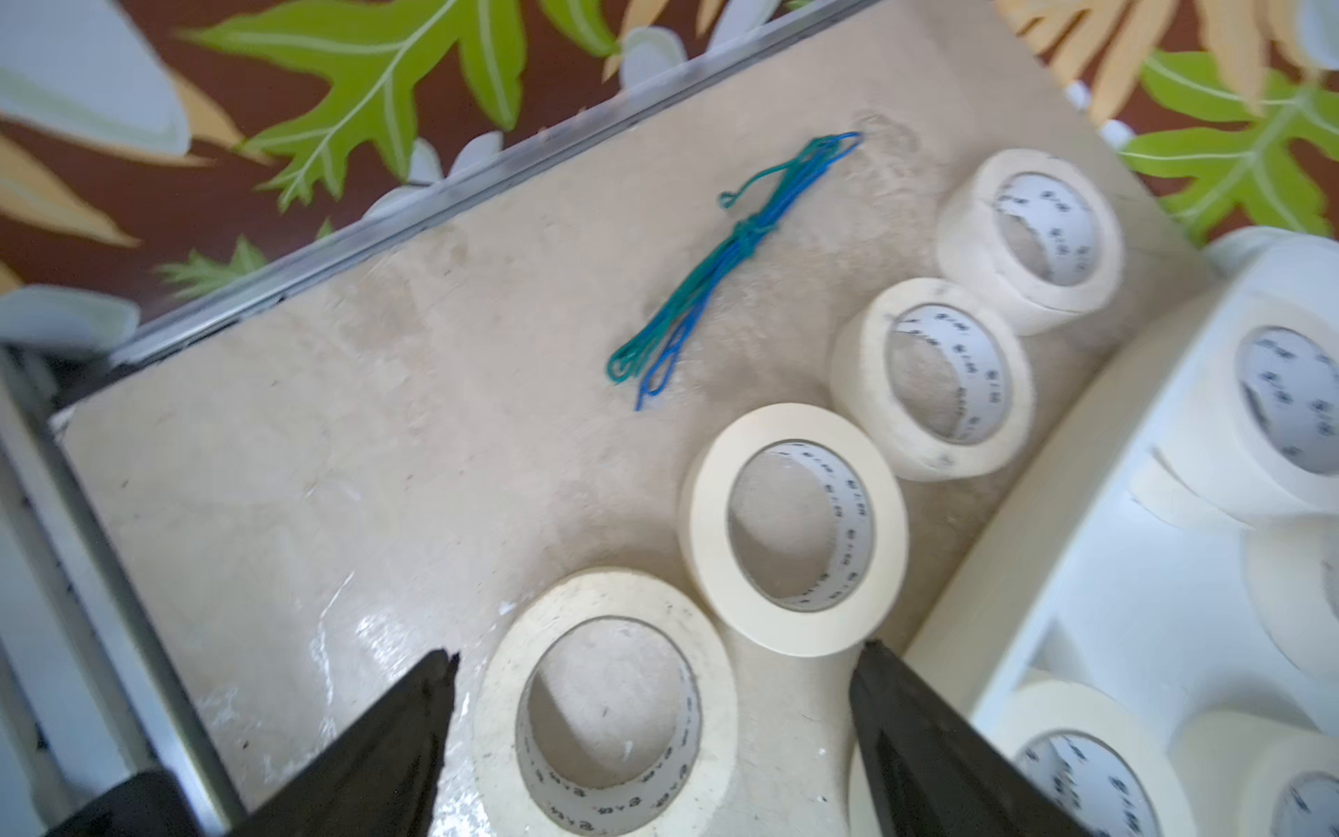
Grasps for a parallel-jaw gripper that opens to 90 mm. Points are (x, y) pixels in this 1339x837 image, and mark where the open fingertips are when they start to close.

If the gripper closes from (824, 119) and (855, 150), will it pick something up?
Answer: No

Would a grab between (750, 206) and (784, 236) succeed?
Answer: Yes

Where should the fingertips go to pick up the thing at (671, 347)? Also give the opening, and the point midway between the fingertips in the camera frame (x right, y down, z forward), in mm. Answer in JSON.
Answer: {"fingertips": [[709, 236], [757, 276]], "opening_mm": 39, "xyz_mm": [44, -93, 303]}

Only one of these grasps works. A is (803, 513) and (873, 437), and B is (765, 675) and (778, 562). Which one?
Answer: B

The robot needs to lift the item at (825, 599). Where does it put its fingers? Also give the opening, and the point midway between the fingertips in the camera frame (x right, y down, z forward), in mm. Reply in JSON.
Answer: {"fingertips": [[785, 573], [796, 666]], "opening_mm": 44, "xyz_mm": [68, 105, 253]}

